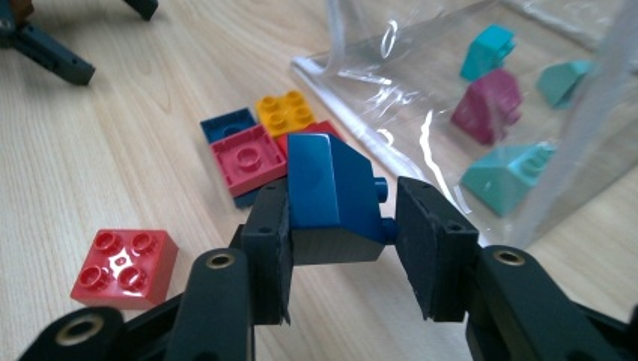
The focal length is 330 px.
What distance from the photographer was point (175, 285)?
0.15 metres

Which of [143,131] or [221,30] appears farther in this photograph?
[221,30]

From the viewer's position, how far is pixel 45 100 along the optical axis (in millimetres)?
226

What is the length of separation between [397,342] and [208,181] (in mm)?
131

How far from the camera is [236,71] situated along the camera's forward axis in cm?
25.2

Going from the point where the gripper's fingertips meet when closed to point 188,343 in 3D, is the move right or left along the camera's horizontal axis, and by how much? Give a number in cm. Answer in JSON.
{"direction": "left", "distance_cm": 2.8}

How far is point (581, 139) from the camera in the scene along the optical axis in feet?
0.36

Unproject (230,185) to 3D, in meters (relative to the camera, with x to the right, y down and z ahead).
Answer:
(-0.042, 0.002, 0.158)

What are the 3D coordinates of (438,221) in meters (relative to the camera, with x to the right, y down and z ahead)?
(0.028, 0.009, 0.076)

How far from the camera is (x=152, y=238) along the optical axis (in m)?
0.14

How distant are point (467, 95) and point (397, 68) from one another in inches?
2.69

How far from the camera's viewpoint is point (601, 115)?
0.340 ft

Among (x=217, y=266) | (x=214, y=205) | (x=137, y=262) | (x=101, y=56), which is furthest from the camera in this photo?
(x=101, y=56)

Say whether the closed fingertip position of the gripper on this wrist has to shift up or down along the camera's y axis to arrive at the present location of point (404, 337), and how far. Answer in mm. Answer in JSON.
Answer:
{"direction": "down", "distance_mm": 61}

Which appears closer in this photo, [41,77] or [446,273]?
[446,273]

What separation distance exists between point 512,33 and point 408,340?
0.23 meters

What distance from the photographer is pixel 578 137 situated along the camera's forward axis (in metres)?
0.11

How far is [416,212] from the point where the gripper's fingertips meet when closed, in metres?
0.03

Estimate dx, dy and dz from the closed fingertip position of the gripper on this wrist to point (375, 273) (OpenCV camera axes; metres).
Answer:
(0.019, 0.037, 0.050)

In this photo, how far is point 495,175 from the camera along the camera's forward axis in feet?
0.57

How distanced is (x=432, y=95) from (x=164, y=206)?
0.20 metres

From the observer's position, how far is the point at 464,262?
2.89 inches

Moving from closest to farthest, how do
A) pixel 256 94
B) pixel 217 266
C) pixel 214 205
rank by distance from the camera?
pixel 217 266
pixel 214 205
pixel 256 94

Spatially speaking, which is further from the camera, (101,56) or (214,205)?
(101,56)

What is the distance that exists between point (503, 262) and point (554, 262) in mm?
136

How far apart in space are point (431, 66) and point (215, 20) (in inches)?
7.64

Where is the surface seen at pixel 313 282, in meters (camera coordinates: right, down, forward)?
(-0.002, 0.049, 0.159)
